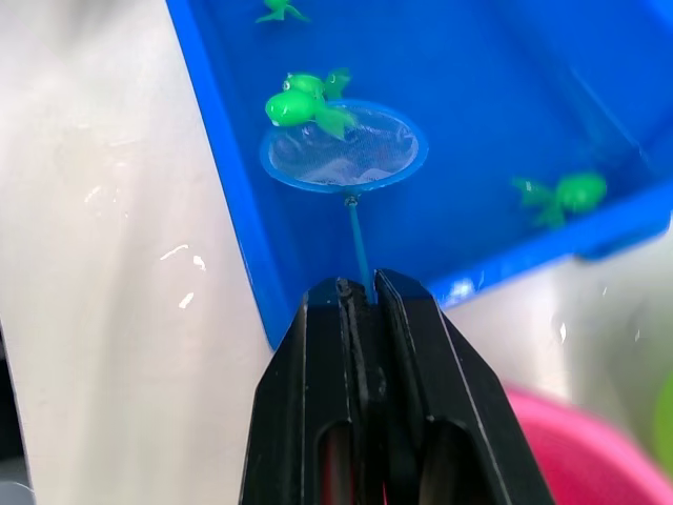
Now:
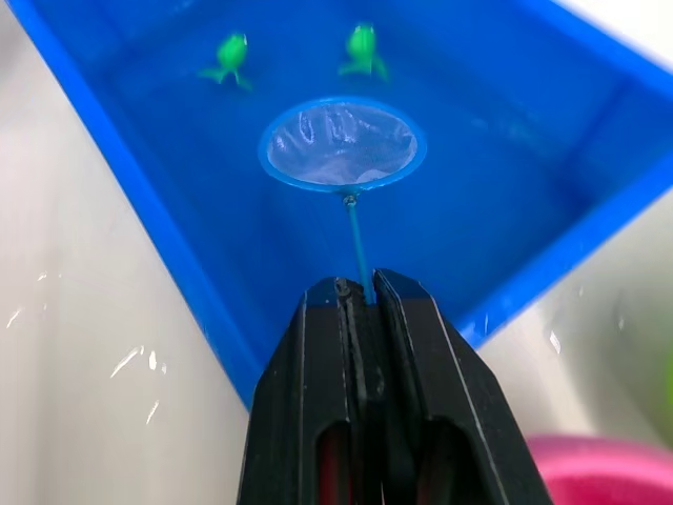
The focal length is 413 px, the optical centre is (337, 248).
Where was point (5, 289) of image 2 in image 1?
[91, 171]
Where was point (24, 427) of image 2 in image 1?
[88, 287]
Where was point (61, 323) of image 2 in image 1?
[129, 210]
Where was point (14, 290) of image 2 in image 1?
[97, 173]
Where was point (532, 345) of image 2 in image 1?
[537, 329]
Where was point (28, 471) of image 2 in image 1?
[86, 321]
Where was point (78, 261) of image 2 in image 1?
[151, 159]
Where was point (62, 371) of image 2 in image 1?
[123, 250]
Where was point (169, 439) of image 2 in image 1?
[196, 326]
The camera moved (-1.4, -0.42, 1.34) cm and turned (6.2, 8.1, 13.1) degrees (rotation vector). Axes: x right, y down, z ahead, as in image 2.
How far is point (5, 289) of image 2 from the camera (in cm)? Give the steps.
Match in image 1: (91, 171)
Lens distortion: too large to triangulate
Estimated depth ~ 23.4 cm
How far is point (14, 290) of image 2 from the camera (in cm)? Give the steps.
Match in image 1: (97, 173)
Lens distortion: too large to triangulate
Estimated depth ~ 23.4 cm
